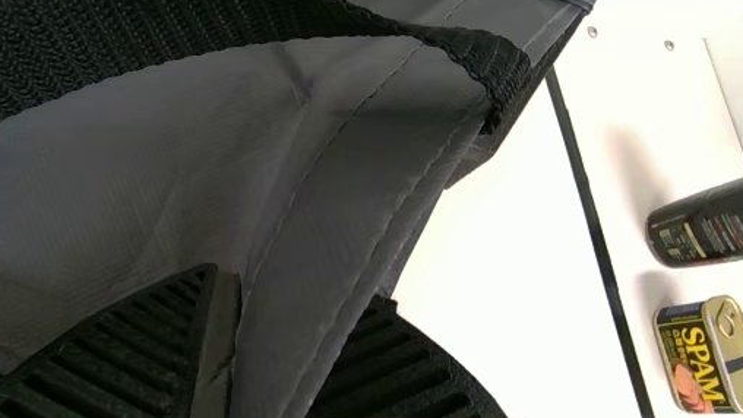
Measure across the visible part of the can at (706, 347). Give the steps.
Actual span ≈ 9.2 cm
Edge pixels: (696, 303), (721, 413)
Apparent span = sqrt((721 - 696)^2 + (413 - 303)^2) = 113 px
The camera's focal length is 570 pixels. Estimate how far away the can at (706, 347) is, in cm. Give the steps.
Distance = focal length * actual span / apparent span = 570 * 9.2 / 113 = 46.4 cm
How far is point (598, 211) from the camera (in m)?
0.52
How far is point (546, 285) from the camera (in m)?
0.47
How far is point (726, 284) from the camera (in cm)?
58.0
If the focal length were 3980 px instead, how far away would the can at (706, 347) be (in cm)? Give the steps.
Distance = focal length * actual span / apparent span = 3980 * 9.2 / 113 = 324.0 cm
